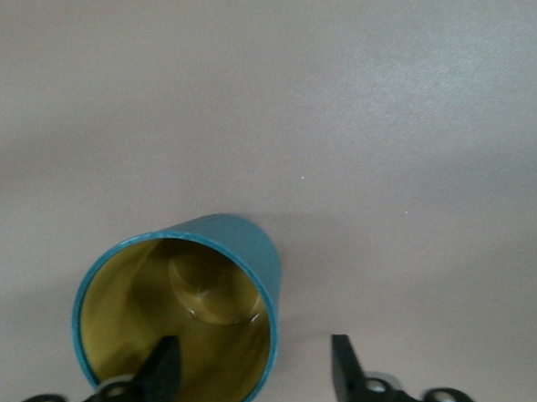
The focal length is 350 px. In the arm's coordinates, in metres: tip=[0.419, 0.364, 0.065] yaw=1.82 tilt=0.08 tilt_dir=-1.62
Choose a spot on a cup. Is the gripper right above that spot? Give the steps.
Cup: at (228, 312)
Where the gripper would land: (257, 340)
Gap right in the image ~ -0.024 m
Gap up in the image ~ -0.002 m
Image right, in the arm's axes = (cos(yaw), sin(yaw)) = (cos(1.82), sin(1.82)) = (-0.247, 0.969)
Image up, in the arm's axes = (-sin(yaw), cos(yaw)) = (-0.969, -0.247)
Move = gap right * image right + gap up * image up = -0.024 * (-0.247, 0.969) + (-0.002) * (-0.969, -0.247) = (0.008, -0.023) m
New position = tip + move = (0.419, 0.364) + (0.008, -0.023) = (0.427, 0.341) m
Length of the move = sqrt(0.008**2 + (-0.023)**2) = 0.024 m
Lined up (within 0.02 m)? 0.024 >= 0.02, so no
